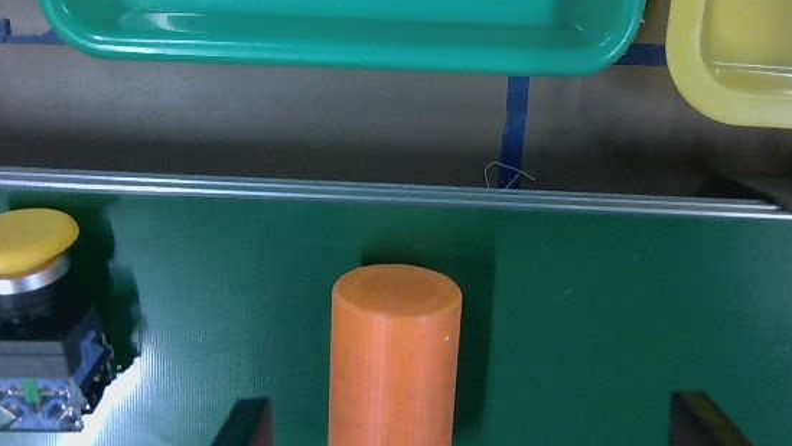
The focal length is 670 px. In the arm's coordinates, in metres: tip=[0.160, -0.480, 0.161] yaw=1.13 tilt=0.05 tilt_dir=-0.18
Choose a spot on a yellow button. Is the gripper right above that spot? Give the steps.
Yellow button: pixel (7, 244)
Spot straight below the gripper: (451, 317)
Error right in the image ≈ -0.149 m
Error up in the image ≈ 0.024 m
Image right, in the arm's axes = (cos(yaw), sin(yaw)) = (cos(1.13), sin(1.13)) = (0.427, 0.904)
Image up, in the arm's axes = (-sin(yaw), cos(yaw)) = (-0.904, 0.427)
Move = error right × image right + error up × image up = -0.149 × (0.427, 0.904) + 0.024 × (-0.904, 0.427) = (-0.085, -0.124) m
New position = tip + move = (0.160, -0.480) + (-0.085, -0.124) = (0.075, -0.604) m
Distance to move = √((-0.085)² + (-0.124)²) = 0.150 m
Lined up (within 0.02 m)? 0.150 ≥ 0.02, so no
